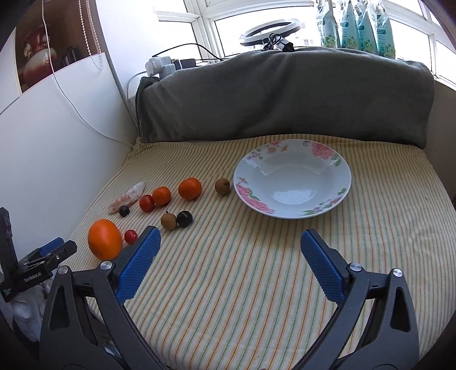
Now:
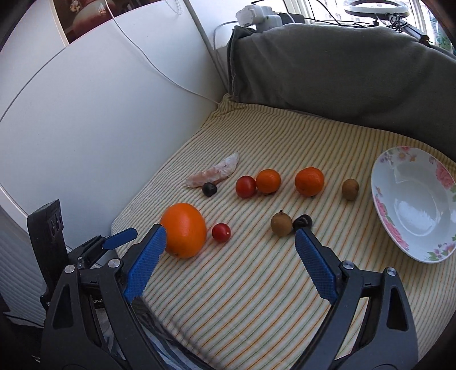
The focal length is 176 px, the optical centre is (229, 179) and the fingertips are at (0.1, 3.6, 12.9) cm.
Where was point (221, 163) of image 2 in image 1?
[130, 190]
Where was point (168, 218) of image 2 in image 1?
[92, 231]
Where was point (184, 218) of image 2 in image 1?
[103, 228]
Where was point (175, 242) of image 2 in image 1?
[97, 245]
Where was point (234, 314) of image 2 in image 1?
[144, 292]
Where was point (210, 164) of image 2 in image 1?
[124, 193]
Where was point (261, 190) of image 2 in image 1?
[157, 203]
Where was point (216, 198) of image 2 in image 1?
[129, 216]
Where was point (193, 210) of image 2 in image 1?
[110, 223]
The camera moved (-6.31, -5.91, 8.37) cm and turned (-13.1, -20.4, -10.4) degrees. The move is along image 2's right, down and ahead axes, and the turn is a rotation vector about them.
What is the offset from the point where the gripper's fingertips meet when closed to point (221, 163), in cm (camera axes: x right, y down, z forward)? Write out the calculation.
Match in image 1: (130, 190)
Lens distortion: large, but it has little effect on this depth
With the camera's turn undone = (130, 190) rotated by (13.1, 20.4, 10.4) degrees = (203, 139)
Parallax in y = 139 - 163 = -24 px
Pixels from centre = 139 - 179 = -40 px
Depth = (focal length * move down - pixels from centre * move ahead) / parallax = (176 * (-5.91) - (-40) * 8.37) / (-24) = (-1040.16 - (-334.8)) / (-24) = -705.36 / (-24) = 29.4 cm
Right of the camera = (x - centre x) * depth / focal length = (221 - 229) * 29.4 / 176 = -1.3 cm
Down from the camera = (y - centre y) * depth / focal length = (163 - 179) * 29.4 / 176 = -2.7 cm
From the fingertips = (right, down, depth) - fingertips = (-1.3, -2.7, 29.4) - (0.1, 3.6, 12.9) = (-1.4, -6.3, 16.5) cm
Between the fingers? no
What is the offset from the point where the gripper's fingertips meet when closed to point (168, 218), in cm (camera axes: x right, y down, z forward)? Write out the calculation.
Match in image 1: (92, 231)
Lens distortion: too large to triangulate
Depth by eye ≈ 20.1 cm
Right of the camera ≈ -7.5 cm
Down from the camera ≈ 4.7 cm
From the fingertips = (right, down, depth) - fingertips = (-7.5, 4.7, 20.1) - (0.1, 3.6, 12.9) = (-7.6, 1.1, 7.2) cm
Between the fingers? no
